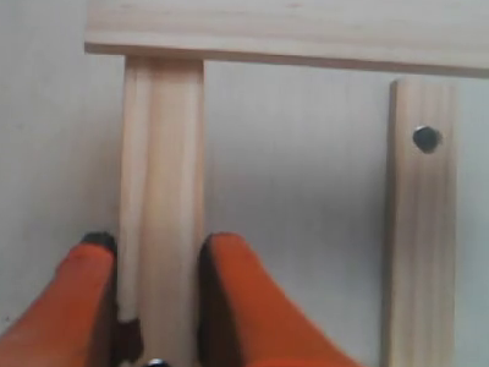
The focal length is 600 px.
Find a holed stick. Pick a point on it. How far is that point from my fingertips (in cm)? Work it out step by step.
Where the fingertips would meet: pixel (163, 278), depth ≈ 12.0 cm
Holed stick: pixel (419, 217), depth ≈ 17.7 cm
Forward = object depth − fingertip depth = 17.7 − 12.0 = 5.7 cm
Right of the fingertips ≈ 7.5 cm
Down from the fingertips ≈ -0.3 cm
Total distance = √(forward² + right² + down²) = √(5.7² + 7.5² + (-0.3)²) = 9.4 cm
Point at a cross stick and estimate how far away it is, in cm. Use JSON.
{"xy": [314, 27], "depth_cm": 10.5}
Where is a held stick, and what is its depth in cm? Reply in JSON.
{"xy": [164, 155], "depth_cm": 10.7}
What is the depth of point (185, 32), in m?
0.10
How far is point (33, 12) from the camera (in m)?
0.19
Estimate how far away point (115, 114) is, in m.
0.18
